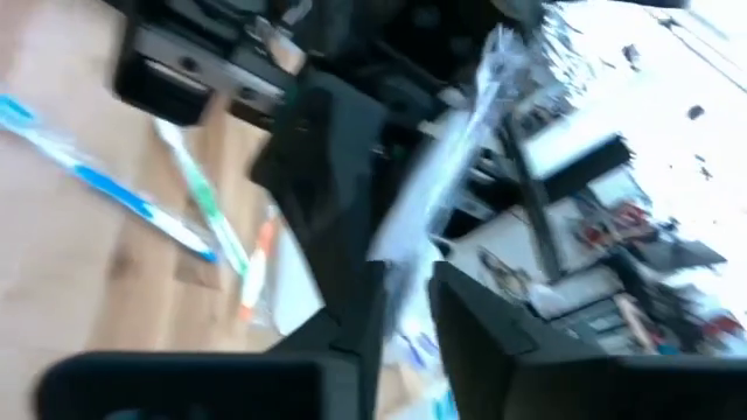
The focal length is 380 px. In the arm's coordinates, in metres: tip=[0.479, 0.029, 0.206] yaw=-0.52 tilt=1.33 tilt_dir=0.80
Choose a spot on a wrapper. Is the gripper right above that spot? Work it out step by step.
Wrapper: at (449, 152)
Where the gripper would land: below the picture
Error right in the picture ~ -0.007 m
Error up in the picture ~ 0.028 m
Picture right, in the arm's axes = (cos(yaw), sin(yaw)) = (cos(-0.52), sin(-0.52)) = (0.868, -0.497)
Picture up, in the arm's axes = (-sin(yaw), cos(yaw)) = (0.497, 0.868)
Move = error right * picture right + error up * picture up = -0.007 * (0.868, -0.497) + 0.028 * (0.497, 0.868) = (0.008, 0.028) m
Goal = tip + move = (0.479, 0.029) + (0.008, 0.028) = (0.487, 0.057) m
Distance to move = sqrt(0.008**2 + 0.028**2) = 0.029 m
Lined up (within 0.02 m)? 0.029 >= 0.02, so no
